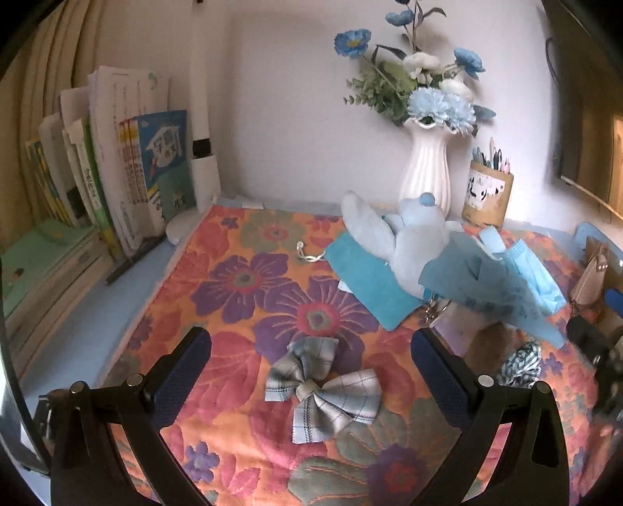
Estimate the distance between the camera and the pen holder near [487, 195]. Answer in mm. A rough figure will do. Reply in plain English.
339 mm, roughly.
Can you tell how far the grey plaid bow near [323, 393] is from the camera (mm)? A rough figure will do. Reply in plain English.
I'd estimate 133 mm.
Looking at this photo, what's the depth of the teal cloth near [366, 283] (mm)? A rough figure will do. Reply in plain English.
The teal cloth near [366, 283] sits about 222 mm away.
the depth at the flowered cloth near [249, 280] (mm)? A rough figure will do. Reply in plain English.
Close to 253 mm.
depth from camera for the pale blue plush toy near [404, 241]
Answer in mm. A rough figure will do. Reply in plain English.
The depth is 174 mm.
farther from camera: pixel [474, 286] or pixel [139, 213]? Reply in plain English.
That would be pixel [139, 213].
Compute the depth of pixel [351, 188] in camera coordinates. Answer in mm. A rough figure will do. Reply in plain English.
Maybe 437 mm.
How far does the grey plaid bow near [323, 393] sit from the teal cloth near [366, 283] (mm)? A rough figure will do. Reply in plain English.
Around 117 mm.
